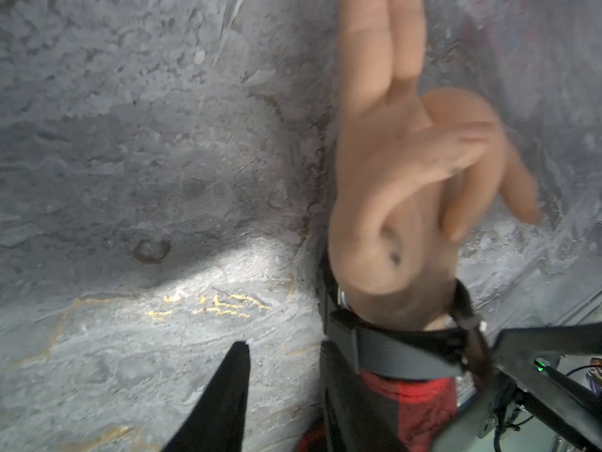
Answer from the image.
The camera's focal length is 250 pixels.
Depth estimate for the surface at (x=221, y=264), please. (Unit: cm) 12.3 centimeters.
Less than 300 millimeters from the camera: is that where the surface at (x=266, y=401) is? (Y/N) Y.
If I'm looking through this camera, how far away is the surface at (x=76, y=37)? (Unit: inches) 3.0 inches.
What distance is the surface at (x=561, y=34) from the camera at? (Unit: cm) 21.0 centimeters.
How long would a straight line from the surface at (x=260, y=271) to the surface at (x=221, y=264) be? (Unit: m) 0.022 meters.
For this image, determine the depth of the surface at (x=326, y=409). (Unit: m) 0.092 meters.
